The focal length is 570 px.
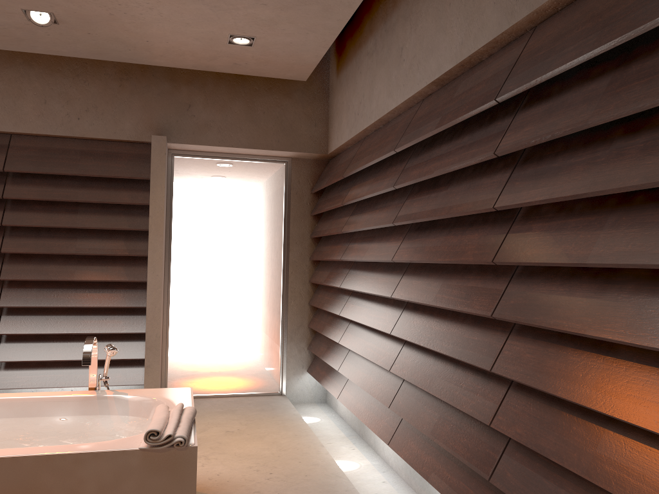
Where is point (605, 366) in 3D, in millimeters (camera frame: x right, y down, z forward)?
(741, 320, 1529)

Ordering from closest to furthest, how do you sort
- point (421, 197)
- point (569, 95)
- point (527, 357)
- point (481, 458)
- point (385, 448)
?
point (569, 95) < point (527, 357) < point (481, 458) < point (421, 197) < point (385, 448)

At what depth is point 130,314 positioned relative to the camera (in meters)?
4.23

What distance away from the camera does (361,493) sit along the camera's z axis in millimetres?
2968

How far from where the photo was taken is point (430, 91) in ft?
9.38

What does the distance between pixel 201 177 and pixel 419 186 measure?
2338 mm

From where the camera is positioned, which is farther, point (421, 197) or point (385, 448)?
point (385, 448)

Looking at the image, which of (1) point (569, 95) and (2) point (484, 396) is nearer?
(1) point (569, 95)

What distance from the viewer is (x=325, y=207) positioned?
4.38 metres

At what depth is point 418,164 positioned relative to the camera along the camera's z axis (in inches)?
109

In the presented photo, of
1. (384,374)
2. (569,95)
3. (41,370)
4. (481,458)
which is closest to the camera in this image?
(569,95)

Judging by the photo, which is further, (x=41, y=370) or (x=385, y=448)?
(x=41, y=370)

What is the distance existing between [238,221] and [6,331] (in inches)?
73.0

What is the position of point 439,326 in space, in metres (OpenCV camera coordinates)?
(0.48, 0.35, 2.50)

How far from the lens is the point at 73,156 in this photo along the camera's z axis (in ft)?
13.6

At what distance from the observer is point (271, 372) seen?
15.7 feet

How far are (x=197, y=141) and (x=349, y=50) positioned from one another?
1335 mm

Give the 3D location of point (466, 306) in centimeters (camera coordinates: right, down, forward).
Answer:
(52, 23, 218)

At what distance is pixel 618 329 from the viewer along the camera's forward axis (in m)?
1.43

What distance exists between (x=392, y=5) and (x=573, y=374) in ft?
7.93

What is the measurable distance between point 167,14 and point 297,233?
2.11 meters

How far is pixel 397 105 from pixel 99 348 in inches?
108

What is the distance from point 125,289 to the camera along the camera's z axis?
4220 millimetres
